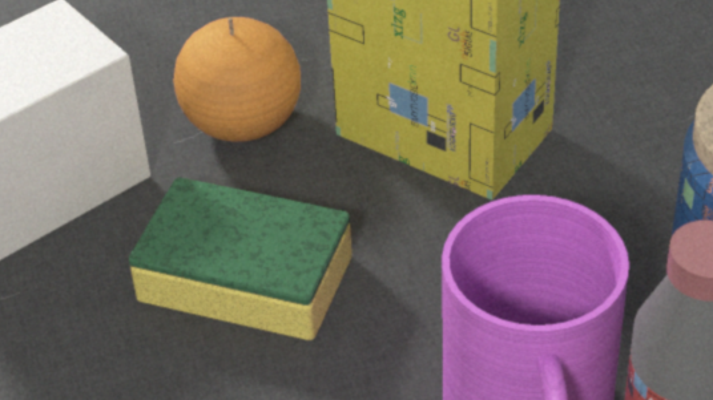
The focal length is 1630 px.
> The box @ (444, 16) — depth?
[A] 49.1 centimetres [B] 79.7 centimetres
[B] 79.7 centimetres
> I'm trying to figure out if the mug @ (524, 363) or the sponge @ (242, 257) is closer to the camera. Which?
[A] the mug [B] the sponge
[A] the mug
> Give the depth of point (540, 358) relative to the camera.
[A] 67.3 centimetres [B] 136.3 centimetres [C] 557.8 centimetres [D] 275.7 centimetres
[A] 67.3 centimetres
